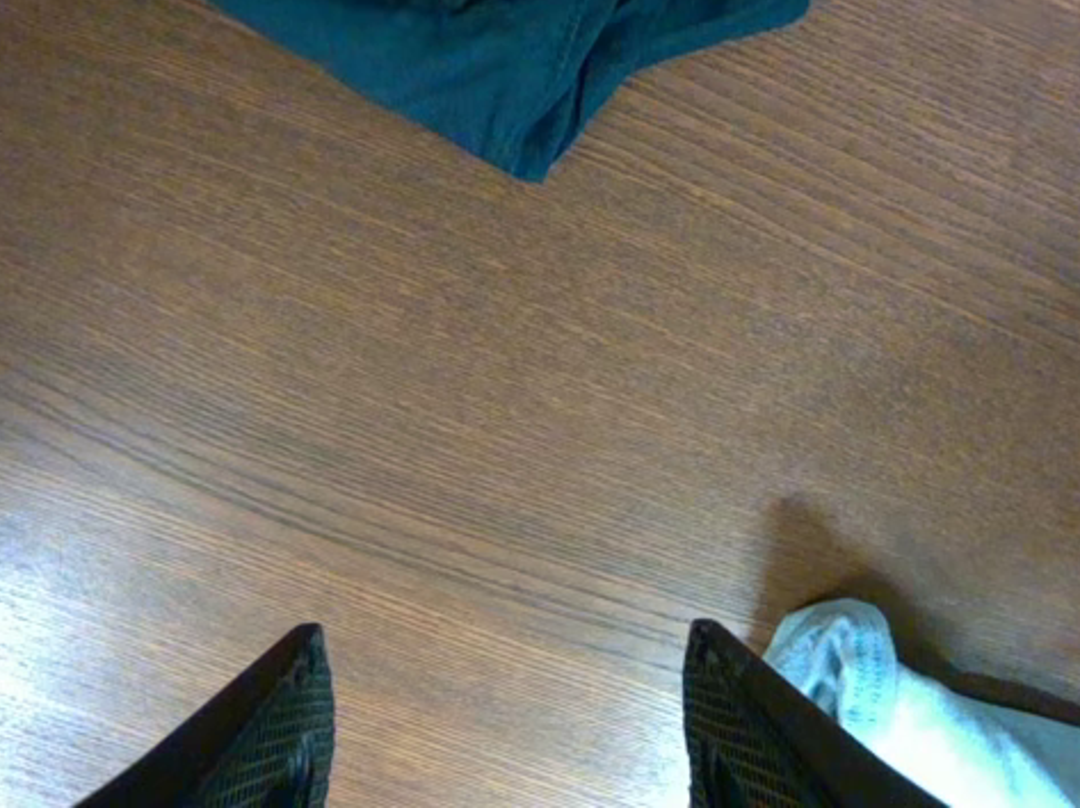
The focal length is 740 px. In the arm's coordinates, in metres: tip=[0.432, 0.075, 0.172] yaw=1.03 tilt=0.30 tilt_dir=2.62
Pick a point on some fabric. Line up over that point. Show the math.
Fabric: at (494, 62)
Spot straight below the gripper: (515, 413)
Offset right in the image ≈ -0.007 m
Offset up in the image ≈ 0.111 m
Image right, in the arm's axes = (cos(yaw), sin(yaw)) = (cos(1.03), sin(1.03)) = (0.515, 0.857)
Image up, in the arm's axes = (-sin(yaw), cos(yaw)) = (-0.857, 0.515)
Move = offset right × image right + offset up × image up = -0.007 × (0.515, 0.857) + 0.111 × (-0.857, 0.515) = (-0.099, 0.051) m
New position = tip + move = (0.432, 0.075) + (-0.099, 0.051) = (0.333, 0.126) m
Distance to move = √((-0.099)² + 0.051²) = 0.111 m
Lined up before moving (within 0.02 m)? 0.111 ≥ 0.02, so no
